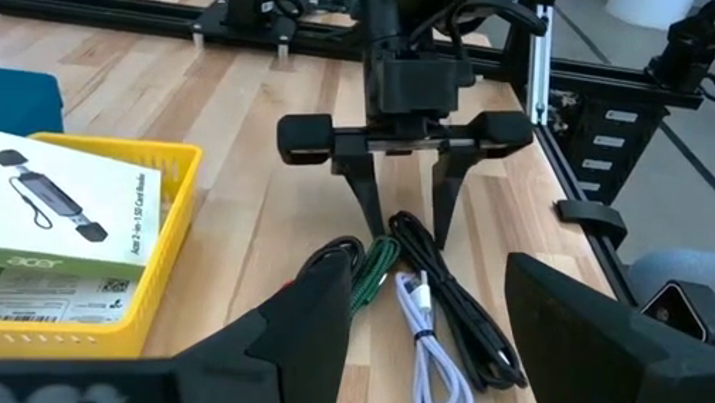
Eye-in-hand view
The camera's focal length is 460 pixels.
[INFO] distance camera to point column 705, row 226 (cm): 174
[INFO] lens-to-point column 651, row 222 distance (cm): 172
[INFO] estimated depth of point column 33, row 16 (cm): 59
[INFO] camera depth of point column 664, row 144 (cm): 223
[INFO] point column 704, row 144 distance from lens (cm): 227
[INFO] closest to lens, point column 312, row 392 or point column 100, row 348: point column 312, row 392
